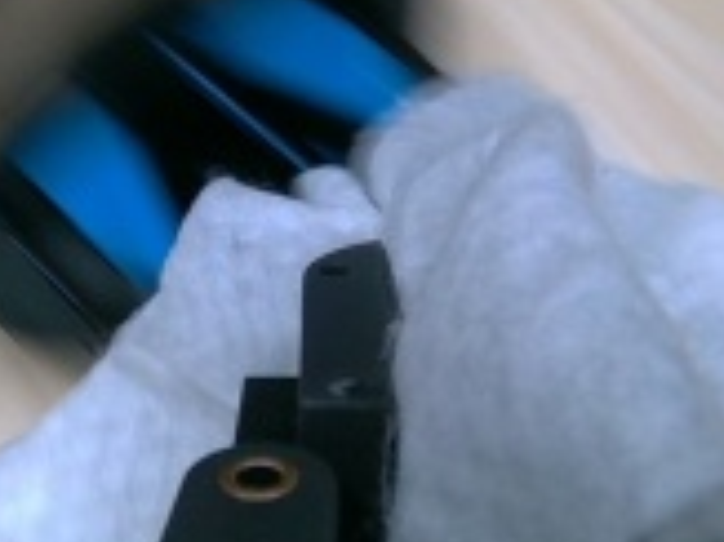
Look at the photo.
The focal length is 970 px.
Input: Estimate the distance from the camera to point <37, 304>.
Output: 12.4 centimeters
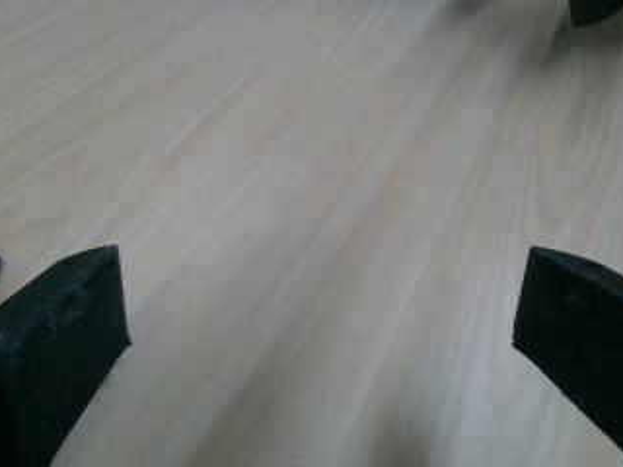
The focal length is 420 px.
Input: Estimate the distance from the camera to point <483, 362>.
Output: 13.9 centimeters
